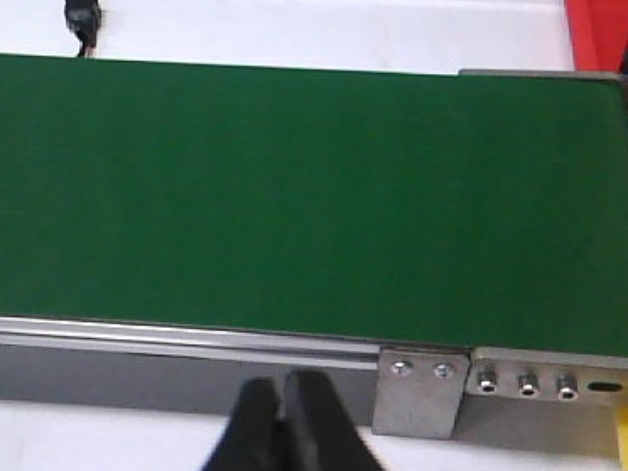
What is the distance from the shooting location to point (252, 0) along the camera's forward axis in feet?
1.782

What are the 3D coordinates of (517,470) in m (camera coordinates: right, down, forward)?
(0.084, 0.097, 0.351)

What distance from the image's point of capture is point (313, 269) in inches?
12.96

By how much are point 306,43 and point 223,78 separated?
0.445 feet

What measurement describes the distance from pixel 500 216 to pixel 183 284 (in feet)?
0.434

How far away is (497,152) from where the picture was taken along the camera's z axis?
36.7 centimetres

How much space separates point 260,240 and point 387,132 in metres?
0.082

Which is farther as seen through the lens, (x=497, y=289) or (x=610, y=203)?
(x=610, y=203)

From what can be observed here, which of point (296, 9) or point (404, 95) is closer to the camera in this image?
point (404, 95)

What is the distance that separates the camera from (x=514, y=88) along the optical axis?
0.390 meters

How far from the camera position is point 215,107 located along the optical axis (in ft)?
1.258

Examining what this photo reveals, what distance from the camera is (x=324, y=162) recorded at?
36.3cm

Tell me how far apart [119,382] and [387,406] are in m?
0.112

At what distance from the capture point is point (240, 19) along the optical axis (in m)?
0.531

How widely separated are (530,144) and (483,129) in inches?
0.85

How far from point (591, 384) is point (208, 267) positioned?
0.490 feet

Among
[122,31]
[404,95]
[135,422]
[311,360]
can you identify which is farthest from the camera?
[122,31]

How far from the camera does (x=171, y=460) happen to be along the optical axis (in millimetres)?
354

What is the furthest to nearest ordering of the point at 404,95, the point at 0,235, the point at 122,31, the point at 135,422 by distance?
1. the point at 122,31
2. the point at 404,95
3. the point at 135,422
4. the point at 0,235

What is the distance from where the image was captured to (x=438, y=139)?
1.220 feet

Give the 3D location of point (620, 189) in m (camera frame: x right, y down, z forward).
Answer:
(0.128, -0.019, 0.354)

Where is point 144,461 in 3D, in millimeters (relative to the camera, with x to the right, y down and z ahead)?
(-72, 96, 353)

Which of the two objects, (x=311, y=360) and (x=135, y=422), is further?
(x=135, y=422)
